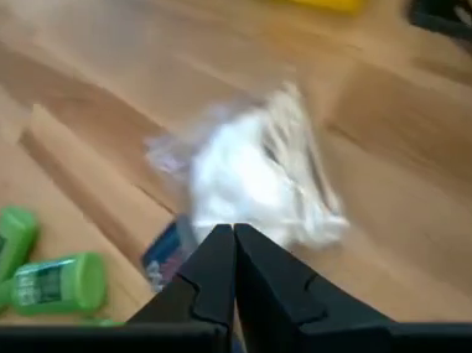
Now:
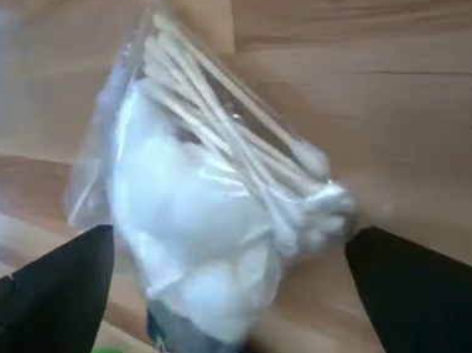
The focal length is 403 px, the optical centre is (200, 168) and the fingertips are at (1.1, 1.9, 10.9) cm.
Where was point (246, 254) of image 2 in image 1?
[274, 229]
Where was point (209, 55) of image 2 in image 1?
[309, 122]
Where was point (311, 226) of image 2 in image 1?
[321, 231]
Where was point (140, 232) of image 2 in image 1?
[213, 193]
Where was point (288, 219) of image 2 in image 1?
[314, 222]
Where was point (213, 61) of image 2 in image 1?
[311, 127]
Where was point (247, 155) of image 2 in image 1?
[303, 181]
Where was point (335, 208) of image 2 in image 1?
[335, 228]
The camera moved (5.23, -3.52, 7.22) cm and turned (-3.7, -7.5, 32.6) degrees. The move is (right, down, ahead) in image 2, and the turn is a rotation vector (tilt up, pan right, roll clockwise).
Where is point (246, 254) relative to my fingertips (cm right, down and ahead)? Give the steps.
In image 1: (274, 229)
Lens distortion: small
With the camera's turn undone = (274, 229) rotated by (3.7, 7.5, -32.6) degrees = (342, 140)
Disparity in y = 140 − 254 = -114 px
Pixels from centre = 140 − 168 = -28 px
Depth = (focal length × move down − pixels from centre × move ahead) / disparity = (403 × (-3.52) − (-28) × 7.22) / (-114) = (-1418.56 − (-202.16)) / (-114) = -1216.4 / (-114) = 10.7 cm
Right of the camera = (x − centre x) × depth / focal length = (246 − 200) × 10.7 / 403 = 1.2 cm
Down from the camera = (y − centre y) × depth / focal length = (254 − 168) × 10.7 / 403 = 2.3 cm
From the fingertips = (right, down, depth) − fingertips = (1.2, 2.3, 10.7) − (1.1, 1.9, 10.9) = (0.1, 0.4, -0.2) cm
Between the fingers? yes
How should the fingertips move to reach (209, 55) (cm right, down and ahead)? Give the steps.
In image 1: (309, 122)
Lens distortion: small
With the camera's turn undone = (309, 122) rotated by (3.7, 7.5, -32.6) degrees = (315, 25)
Disparity in x = 315 − 209 = 106 px
Pixels from centre = 315 − 200 = 115 px
Depth = (focal length × move right − pixels from centre × move ahead) / disparity = (403 × 5.23 − 115 × 7.22) / 106 = (2107.69 − 830.3) / 106 = 1277.39 / 106 = 12.1 cm
Right of the camera = (x − centre x) × depth / focal length = (209 − 200) × 12.1 / 403 = 0.3 cm
Down from the camera = (y − centre y) × depth / focal length = (55 − 168) × 12.1 / 403 = -3.4 cm
From the fingertips = (right, down, depth) − fingertips = (0.3, -3.4, 12.1) − (1.1, 1.9, 10.9) = (-0.8, -5.3, 1.2) cm
Between the fingers? no
